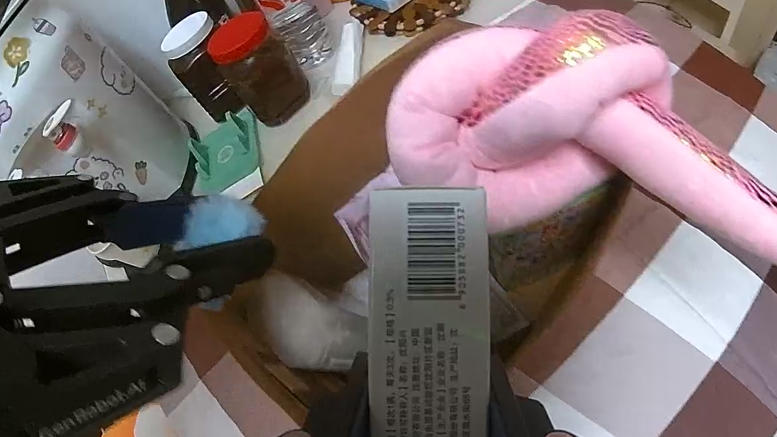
Query: i need the depth for the pompom seen at <216, 222>
Reply in plain English.
Result: About 16 centimeters.
Query: i need the depth for the barcode seen at <433, 251>
Reply in plain English.
Result: About 11 centimeters.
Query: How long is the barcode seen at <433, 251> in actual size? Reply in plain English.
Result: Best guess, 3 centimeters.
